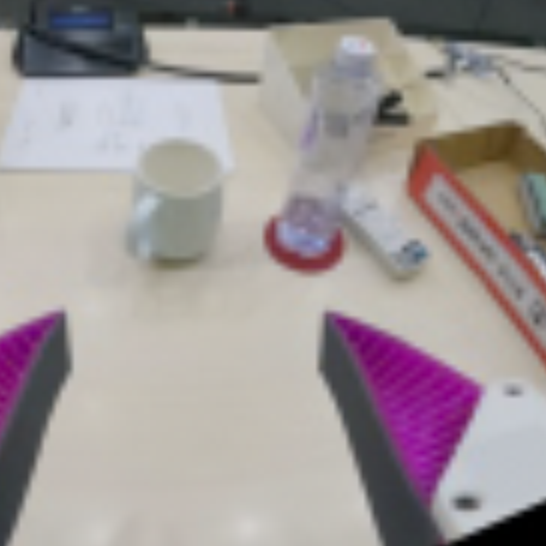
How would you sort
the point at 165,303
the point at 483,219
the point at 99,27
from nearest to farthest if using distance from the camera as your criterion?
the point at 165,303 < the point at 483,219 < the point at 99,27

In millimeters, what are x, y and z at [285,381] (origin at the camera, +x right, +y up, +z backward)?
(13, -100, -474)

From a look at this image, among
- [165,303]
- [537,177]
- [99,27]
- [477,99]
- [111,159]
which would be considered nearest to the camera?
[165,303]

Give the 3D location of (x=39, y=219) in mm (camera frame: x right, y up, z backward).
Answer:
(-253, 50, -532)

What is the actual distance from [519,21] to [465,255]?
7.945 ft

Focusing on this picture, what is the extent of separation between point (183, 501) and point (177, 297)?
20.5 centimetres

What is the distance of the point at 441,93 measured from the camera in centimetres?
85.6

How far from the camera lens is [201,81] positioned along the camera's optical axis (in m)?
0.744

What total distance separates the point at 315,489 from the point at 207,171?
313 mm

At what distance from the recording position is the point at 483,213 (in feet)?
1.848

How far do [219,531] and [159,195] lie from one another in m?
0.295

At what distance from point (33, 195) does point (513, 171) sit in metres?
0.674

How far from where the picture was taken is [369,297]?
550mm

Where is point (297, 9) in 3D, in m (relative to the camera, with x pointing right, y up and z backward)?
(0.125, 1.109, -2.035)

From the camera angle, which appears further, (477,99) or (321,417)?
(477,99)

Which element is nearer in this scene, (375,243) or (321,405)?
(321,405)

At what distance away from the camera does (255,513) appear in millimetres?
392

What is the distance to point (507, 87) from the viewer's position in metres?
0.923

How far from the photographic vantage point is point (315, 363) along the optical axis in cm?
49.2

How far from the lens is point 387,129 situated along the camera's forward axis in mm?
670

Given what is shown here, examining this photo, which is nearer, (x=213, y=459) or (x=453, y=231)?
(x=213, y=459)

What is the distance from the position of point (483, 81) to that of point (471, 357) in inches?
25.10

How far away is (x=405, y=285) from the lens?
22.37 inches
